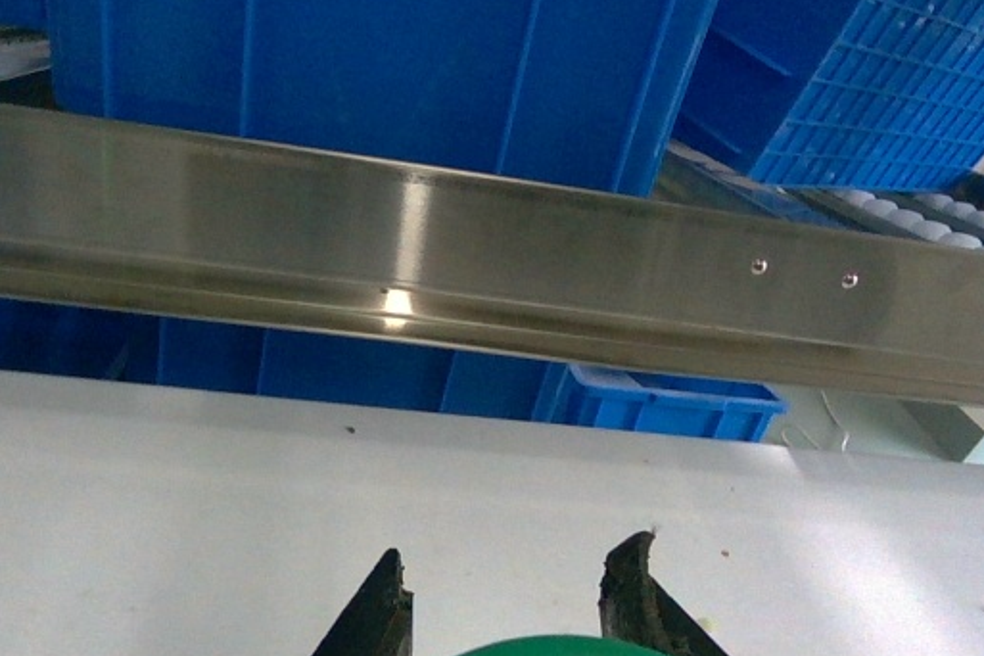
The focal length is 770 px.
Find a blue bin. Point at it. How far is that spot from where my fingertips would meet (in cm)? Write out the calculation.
Where the fingertips would meet: at (506, 568), depth: about 10.1 cm
Blue bin: at (524, 50), depth: about 37.6 cm
Ahead = object depth - fingertip depth = 37.6 - 10.1 = 27.5 cm
Right of the fingertips: about 3.4 cm
Down from the fingertips: about -19.2 cm
Total distance = sqrt(ahead^2 + right^2 + down^2) = sqrt(27.5^2 + 3.4^2 + (-19.2)^2) = 33.7 cm
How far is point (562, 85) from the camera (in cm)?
39.1
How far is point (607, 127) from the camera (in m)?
0.408
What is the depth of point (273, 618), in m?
0.371
